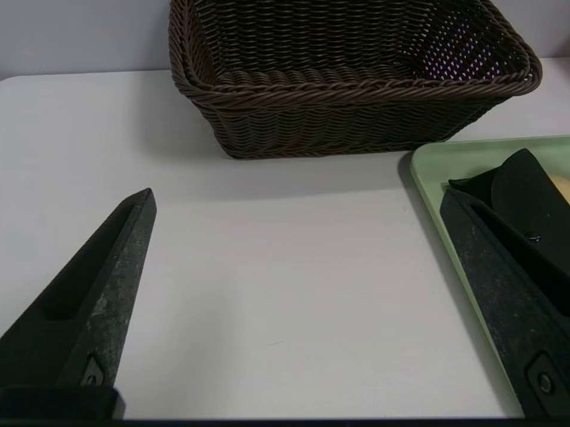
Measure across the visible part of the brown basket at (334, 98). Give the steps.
Actual size ≈ 28.0 cm
Edge pixels: (174, 79), (540, 79)
Size in pixels = 540 − 174 = 366 px
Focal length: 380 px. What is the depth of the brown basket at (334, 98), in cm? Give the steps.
Depth = focal length × actual size / size in pixels = 380 × 28.0 / 366 = 29.1 cm
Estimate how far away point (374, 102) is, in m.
0.289
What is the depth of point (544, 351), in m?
0.074
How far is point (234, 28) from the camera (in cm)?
40.6
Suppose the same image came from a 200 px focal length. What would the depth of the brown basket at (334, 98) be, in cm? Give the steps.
Depth = focal length × actual size / size in pixels = 200 × 28.0 / 366 = 15.3 cm
